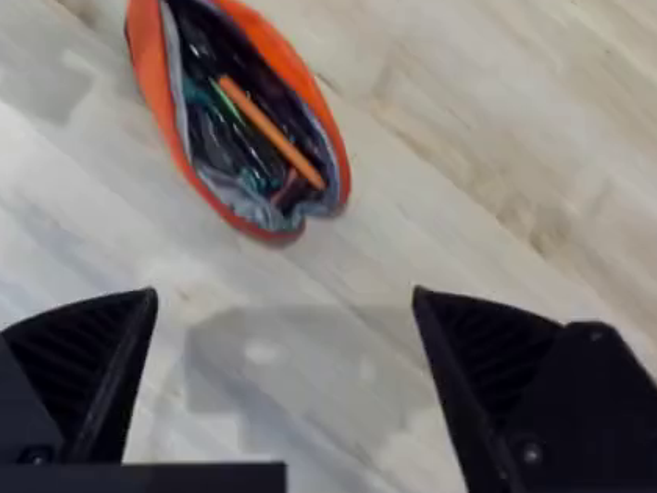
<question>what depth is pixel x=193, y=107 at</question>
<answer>42.9 centimetres</answer>
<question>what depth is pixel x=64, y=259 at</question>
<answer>43.9 centimetres</answer>
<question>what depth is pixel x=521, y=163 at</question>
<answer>50.0 centimetres</answer>
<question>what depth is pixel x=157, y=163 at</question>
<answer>45.5 centimetres</answer>
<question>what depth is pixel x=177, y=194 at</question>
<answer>45.6 centimetres</answer>
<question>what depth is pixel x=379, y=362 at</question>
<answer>47.0 centimetres</answer>
